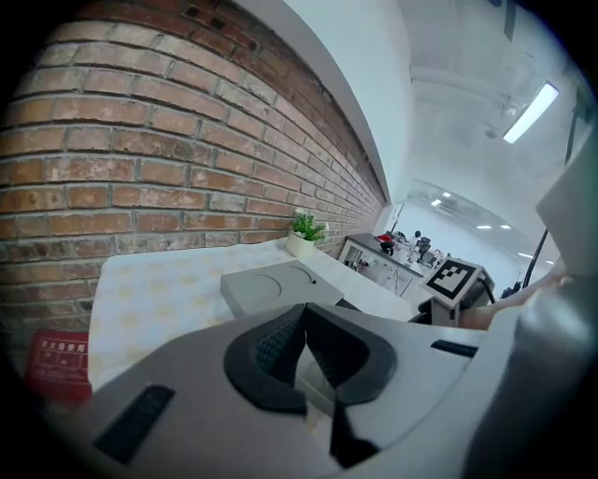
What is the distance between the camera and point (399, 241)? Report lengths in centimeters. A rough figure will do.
269 cm
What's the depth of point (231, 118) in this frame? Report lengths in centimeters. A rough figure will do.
28 cm
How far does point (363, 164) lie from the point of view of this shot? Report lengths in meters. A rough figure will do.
1.02 m
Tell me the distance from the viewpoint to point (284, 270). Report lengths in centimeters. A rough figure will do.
37 cm
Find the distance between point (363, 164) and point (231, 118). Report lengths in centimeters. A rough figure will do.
104 cm
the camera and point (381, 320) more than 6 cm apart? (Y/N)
Y
